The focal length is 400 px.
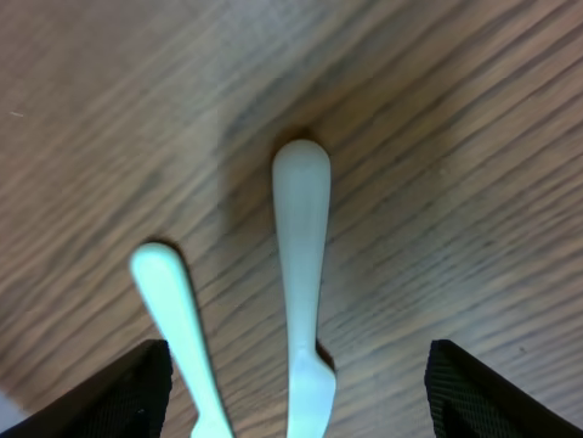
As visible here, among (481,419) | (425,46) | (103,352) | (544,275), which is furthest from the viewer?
(103,352)

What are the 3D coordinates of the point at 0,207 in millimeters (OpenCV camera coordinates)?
(-126, -5, 169)

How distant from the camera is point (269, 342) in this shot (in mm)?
184

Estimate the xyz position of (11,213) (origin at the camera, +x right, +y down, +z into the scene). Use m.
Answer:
(-0.122, -0.002, 0.170)

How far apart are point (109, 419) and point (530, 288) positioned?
0.167m

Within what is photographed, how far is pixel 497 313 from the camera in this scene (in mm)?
172

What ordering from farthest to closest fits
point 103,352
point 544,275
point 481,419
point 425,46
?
point 103,352
point 544,275
point 425,46
point 481,419

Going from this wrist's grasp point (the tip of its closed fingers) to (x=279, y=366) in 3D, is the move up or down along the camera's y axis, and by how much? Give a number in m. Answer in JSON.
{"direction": "down", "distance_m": 0.036}

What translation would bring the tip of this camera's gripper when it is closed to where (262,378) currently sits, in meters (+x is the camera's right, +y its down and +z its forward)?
(-0.014, 0.043, 0.097)

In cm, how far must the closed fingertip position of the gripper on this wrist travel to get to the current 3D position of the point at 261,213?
7.8

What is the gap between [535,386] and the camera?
0.184 meters

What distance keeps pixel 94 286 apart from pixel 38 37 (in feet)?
0.343

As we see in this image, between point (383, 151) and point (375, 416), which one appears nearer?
point (383, 151)

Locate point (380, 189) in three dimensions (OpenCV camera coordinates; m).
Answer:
(0.035, -0.012, 0.157)

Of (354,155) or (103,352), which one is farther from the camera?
(103,352)

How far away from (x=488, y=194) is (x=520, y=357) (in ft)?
0.267

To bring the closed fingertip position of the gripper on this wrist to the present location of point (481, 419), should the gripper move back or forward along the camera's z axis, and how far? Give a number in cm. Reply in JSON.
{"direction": "back", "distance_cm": 2.6}

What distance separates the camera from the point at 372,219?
16.1 centimetres

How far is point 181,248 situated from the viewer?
17.1 centimetres

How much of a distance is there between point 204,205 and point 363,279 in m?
0.075

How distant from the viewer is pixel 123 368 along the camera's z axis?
7.6 centimetres

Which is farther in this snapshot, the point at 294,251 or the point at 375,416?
the point at 375,416

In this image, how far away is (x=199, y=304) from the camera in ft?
0.590

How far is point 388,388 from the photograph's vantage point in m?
0.189

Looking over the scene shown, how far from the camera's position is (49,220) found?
17.0cm

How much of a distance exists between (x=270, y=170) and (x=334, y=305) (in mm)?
67

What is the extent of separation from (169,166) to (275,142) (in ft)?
0.144
